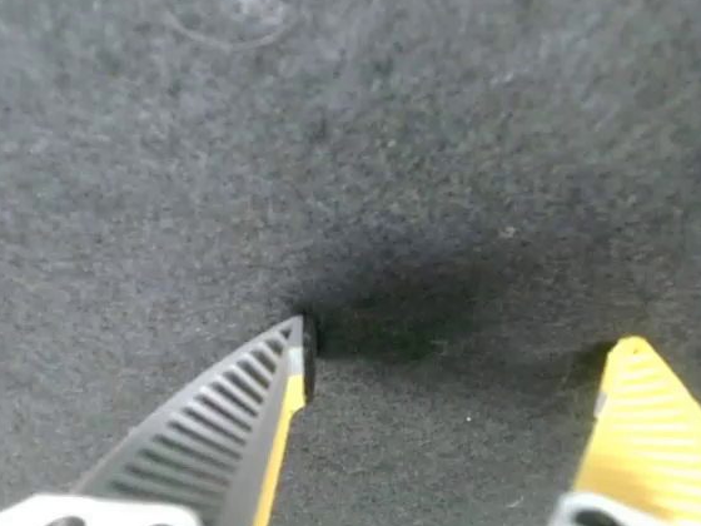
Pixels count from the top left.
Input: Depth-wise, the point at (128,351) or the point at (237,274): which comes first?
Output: the point at (237,274)
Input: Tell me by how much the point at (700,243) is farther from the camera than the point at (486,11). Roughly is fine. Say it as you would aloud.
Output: twenty-two millimetres
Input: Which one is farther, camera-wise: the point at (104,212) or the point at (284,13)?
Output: the point at (104,212)
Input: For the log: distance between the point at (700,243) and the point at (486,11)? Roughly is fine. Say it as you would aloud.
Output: sixty-one millimetres
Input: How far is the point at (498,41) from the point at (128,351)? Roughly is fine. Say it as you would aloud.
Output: one hundred sixteen millimetres
